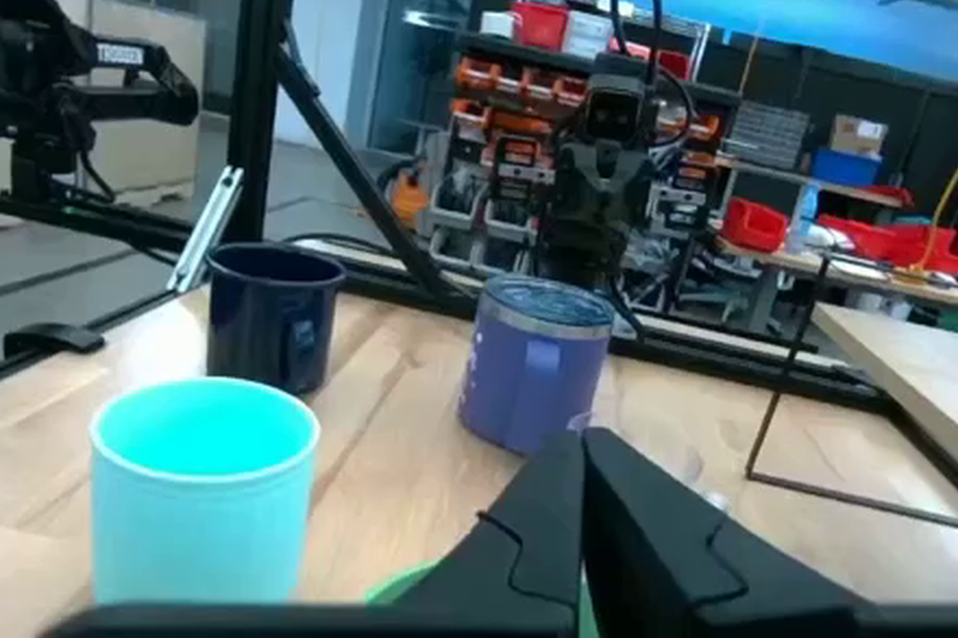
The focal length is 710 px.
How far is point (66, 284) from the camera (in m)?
2.772
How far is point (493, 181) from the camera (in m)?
2.240
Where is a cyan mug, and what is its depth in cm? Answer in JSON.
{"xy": [203, 440], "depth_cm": 32.1}
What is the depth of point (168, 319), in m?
0.596
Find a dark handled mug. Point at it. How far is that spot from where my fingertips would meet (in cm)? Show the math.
Where the fingertips would meet: at (576, 456), depth ≈ 10.9 cm
Dark handled mug: at (260, 308), depth ≈ 47.6 cm
Forward = object depth − fingertip depth = 47.6 − 10.9 = 36.7 cm
Right of the fingertips ≈ -17.8 cm
Down from the fingertips ≈ -3.8 cm
Straight-line distance = √(forward² + right² + down²) = √(36.7² + (-17.8)² + (-3.8)²) = 41.0 cm
